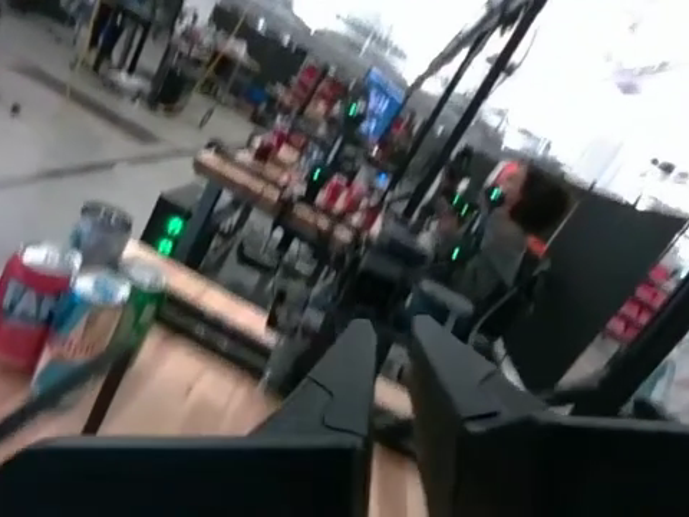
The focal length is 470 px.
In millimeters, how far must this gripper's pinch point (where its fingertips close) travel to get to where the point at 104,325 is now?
395

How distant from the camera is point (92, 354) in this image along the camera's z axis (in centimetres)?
43.4

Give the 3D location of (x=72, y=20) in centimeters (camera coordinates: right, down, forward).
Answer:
(-326.2, -284.9, 549.7)

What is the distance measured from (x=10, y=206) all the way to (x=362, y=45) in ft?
12.495

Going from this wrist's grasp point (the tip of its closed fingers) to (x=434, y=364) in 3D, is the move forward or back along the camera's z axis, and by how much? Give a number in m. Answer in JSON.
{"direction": "back", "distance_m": 0.029}

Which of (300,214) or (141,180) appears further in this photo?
(141,180)

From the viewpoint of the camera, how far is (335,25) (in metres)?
4.956

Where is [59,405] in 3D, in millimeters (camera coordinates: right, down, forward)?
(-284, 146, 454)

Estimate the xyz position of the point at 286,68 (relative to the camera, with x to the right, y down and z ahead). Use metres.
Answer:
(-0.645, -2.106, 5.146)

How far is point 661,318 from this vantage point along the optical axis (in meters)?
0.605

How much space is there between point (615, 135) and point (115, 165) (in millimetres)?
4516

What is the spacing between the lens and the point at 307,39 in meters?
5.036

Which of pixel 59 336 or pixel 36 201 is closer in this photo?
pixel 59 336

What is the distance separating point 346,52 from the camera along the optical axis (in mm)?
5028

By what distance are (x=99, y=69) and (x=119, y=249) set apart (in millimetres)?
5808

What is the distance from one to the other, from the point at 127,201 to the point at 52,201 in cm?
55.5

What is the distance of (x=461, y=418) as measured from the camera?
0.224 ft

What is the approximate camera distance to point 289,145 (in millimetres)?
2228

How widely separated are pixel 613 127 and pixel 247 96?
3829 millimetres

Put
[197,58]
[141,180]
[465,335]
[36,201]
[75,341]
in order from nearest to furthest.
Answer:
1. [75,341]
2. [465,335]
3. [36,201]
4. [141,180]
5. [197,58]

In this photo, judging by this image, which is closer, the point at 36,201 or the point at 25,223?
the point at 25,223

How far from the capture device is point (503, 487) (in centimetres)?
5.6

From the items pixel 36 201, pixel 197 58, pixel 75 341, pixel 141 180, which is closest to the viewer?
pixel 75 341

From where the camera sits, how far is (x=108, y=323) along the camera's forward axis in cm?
42.9

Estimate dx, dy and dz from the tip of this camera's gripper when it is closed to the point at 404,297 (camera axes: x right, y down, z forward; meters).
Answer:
(0.055, 0.022, 0.391)

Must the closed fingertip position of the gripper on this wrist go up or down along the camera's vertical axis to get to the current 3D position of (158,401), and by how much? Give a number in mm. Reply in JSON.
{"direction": "down", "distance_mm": 145}

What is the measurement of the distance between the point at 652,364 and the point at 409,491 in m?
0.365
